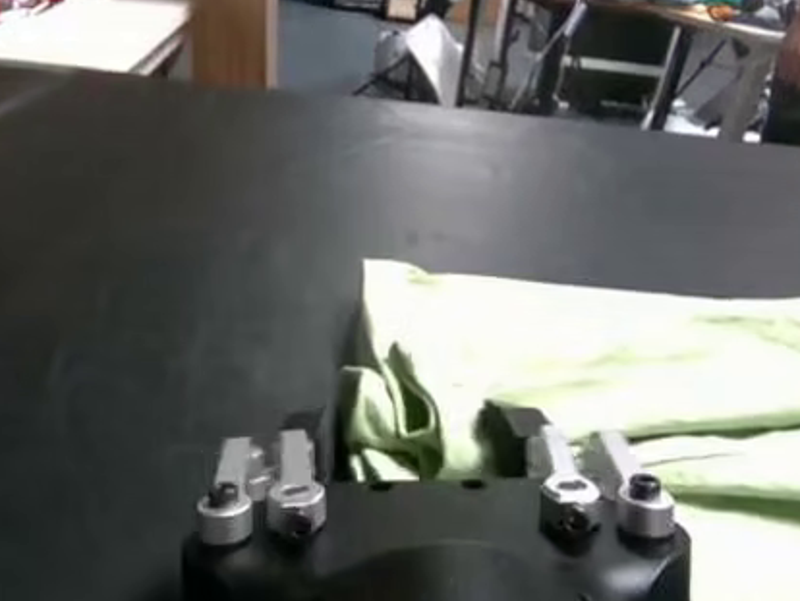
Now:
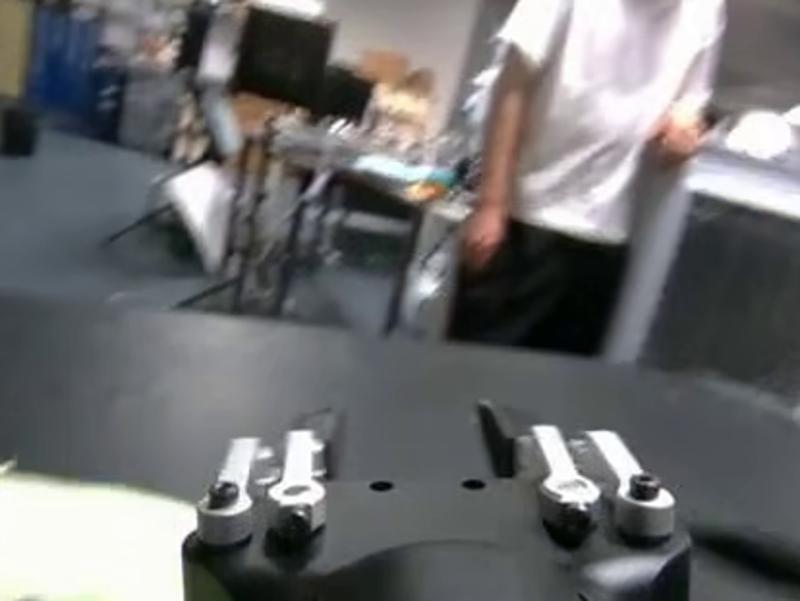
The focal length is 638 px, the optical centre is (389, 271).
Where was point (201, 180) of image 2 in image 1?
[430, 33]
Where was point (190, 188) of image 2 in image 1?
[420, 41]
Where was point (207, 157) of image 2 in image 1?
[426, 10]
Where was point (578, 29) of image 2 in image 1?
out of view
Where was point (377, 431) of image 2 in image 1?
out of view
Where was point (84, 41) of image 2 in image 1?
out of view
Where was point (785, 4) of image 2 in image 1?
out of view
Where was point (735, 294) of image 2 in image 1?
out of view
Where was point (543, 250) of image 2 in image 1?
out of view
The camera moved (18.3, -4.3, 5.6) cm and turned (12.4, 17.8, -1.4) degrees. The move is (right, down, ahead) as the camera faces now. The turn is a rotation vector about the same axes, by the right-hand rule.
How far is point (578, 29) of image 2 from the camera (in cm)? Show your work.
Same point in image 1: out of view, so can't triangulate
Depth ≈ 122.0 cm
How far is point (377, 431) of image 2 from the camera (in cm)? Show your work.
Same point in image 1: out of view, so can't triangulate
Depth ≈ 49.7 cm
